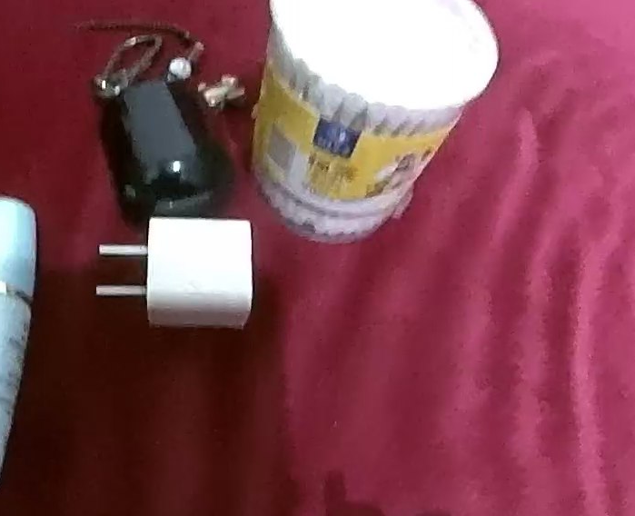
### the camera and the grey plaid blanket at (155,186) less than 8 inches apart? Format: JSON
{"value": null}

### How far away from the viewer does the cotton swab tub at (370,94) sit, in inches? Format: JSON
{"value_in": 5.2}

